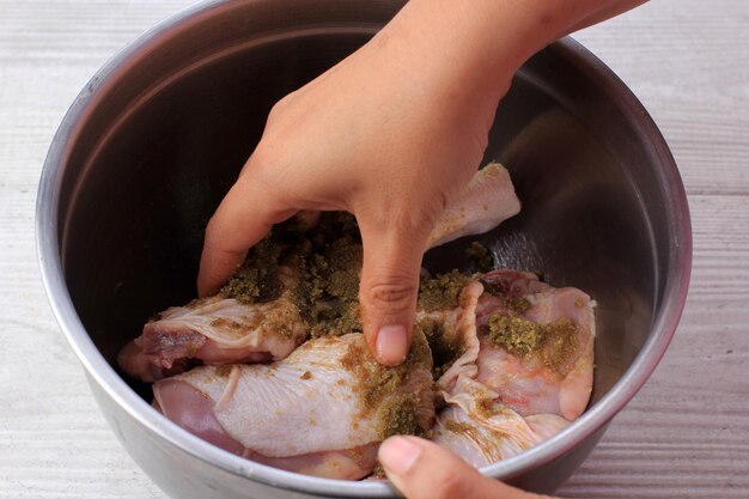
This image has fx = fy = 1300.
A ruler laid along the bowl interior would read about 23 centimeters.
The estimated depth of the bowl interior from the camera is 51 centimeters.
